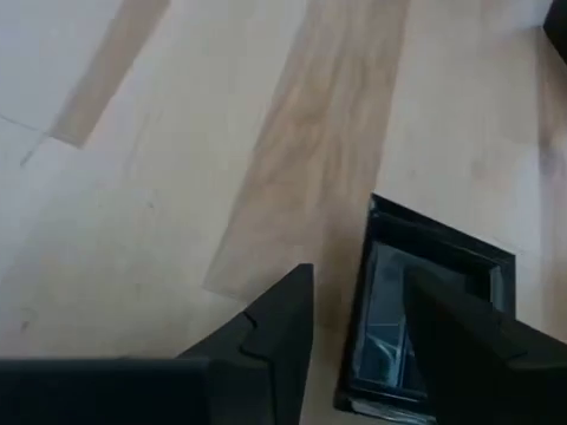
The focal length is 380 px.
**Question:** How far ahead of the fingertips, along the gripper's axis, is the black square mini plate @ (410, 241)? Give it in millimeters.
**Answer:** 29 millimeters

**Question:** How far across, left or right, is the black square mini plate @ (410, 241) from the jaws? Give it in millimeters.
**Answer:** 21 millimeters right

